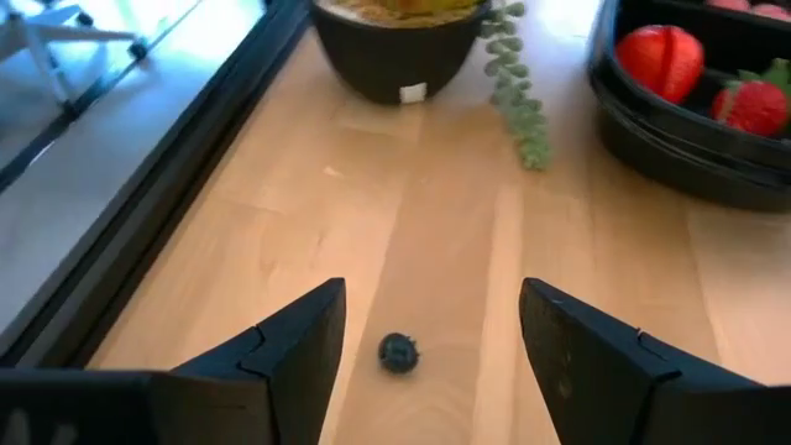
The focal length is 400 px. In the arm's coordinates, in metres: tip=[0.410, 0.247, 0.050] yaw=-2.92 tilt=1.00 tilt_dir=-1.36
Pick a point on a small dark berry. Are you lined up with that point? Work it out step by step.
Small dark berry: at (396, 354)
Spot straight below the gripper: (425, 363)
Gap right in the image: about -0.012 m
Gap up in the image: about 0.002 m
Image right, in the arm's axes = (cos(yaw), sin(yaw)) = (cos(-2.92), sin(-2.92)) = (-0.976, -0.220)
Image up, in the arm's axes = (-sin(yaw), cos(yaw)) = (0.220, -0.976)
Move = gap right * image right + gap up * image up = -0.012 * (-0.976, -0.220) + 0.002 * (0.220, -0.976) = (0.012, 0.001) m
Goal = tip + move = (0.410, 0.247) + (0.012, 0.001) = (0.422, 0.248) m
Length of the move = sqrt(0.012^2 + 0.001^2) = 0.012 m
Lined up (within 0.02 m)? 0.012 < 0.02, so yes
